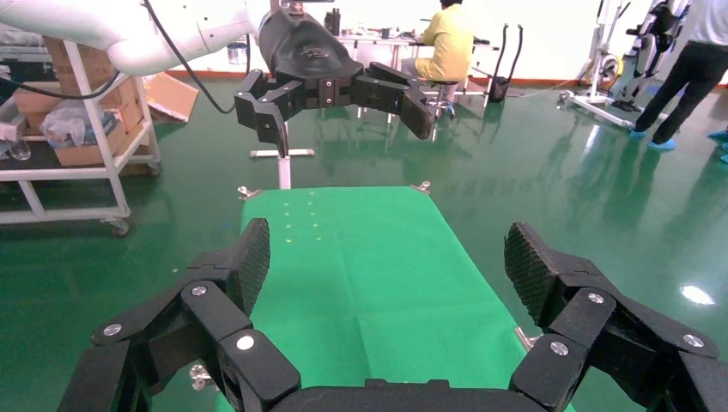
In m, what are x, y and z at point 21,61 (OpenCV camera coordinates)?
(-1.646, -0.709, 1.771)

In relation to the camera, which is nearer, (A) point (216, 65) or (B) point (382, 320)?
(B) point (382, 320)

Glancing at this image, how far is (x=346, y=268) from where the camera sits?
925 mm

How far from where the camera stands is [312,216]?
3.645 ft

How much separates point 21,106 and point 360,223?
162.4 centimetres

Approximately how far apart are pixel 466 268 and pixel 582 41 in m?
4.43

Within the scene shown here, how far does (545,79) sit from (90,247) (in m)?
4.64

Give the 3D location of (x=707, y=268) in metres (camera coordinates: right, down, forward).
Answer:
(1.701, 0.290, 1.848)

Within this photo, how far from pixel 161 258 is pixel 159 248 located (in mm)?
85

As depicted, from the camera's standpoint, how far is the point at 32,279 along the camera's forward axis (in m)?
1.52

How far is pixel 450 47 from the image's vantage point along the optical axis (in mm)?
2973

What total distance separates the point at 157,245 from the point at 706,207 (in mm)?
3140

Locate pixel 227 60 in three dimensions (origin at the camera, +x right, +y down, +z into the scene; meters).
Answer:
(-1.401, -1.514, 3.766)

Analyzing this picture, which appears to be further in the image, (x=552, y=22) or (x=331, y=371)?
(x=552, y=22)

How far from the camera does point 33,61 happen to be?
1.78 m

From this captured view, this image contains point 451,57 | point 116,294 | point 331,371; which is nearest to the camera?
point 331,371

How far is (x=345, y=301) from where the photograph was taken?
833 mm

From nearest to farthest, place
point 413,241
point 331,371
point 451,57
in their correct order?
point 331,371 → point 413,241 → point 451,57

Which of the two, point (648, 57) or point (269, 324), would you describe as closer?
point (269, 324)

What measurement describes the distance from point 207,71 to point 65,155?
256.2 cm

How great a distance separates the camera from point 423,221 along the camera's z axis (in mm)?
1084

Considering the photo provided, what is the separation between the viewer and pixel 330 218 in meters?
1.10

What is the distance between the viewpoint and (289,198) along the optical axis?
1.19 meters
